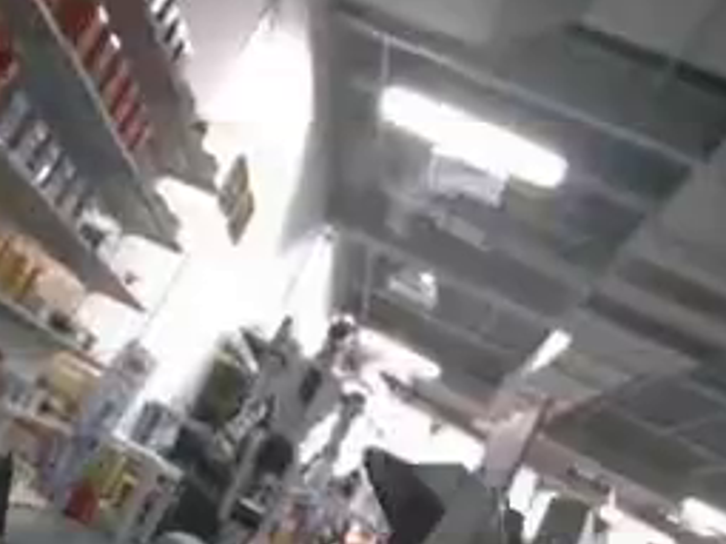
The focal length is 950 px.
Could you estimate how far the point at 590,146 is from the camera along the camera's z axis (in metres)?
6.712

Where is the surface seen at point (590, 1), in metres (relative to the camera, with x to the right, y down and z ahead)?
(1.223, -1.505, 5.594)

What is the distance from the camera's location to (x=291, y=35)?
225.15 inches

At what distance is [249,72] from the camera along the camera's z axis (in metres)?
5.303

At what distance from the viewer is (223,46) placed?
184.46 inches

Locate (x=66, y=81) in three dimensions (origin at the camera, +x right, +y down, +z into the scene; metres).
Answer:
(-0.823, -0.533, 2.522)

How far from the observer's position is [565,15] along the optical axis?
567.9 centimetres

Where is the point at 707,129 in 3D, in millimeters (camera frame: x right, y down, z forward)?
(1942, -831, 6003)

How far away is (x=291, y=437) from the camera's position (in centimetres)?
482.7

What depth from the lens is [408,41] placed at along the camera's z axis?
6.212 metres

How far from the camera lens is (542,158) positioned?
21.381 feet

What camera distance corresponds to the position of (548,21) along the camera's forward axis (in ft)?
18.635
